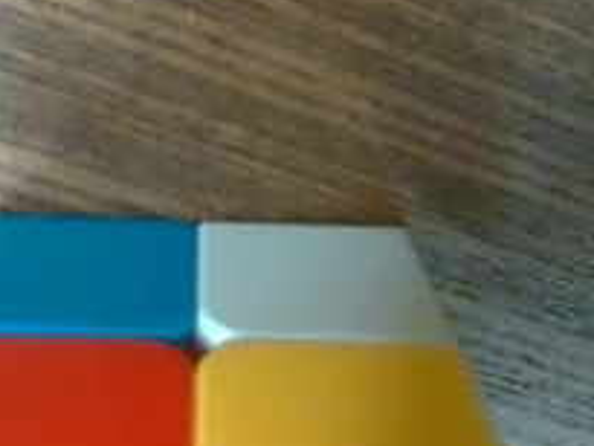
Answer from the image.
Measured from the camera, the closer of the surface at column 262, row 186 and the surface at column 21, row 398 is the surface at column 21, row 398.
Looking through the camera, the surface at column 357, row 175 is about eleven centimetres away.
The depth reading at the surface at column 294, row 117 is ten centimetres.
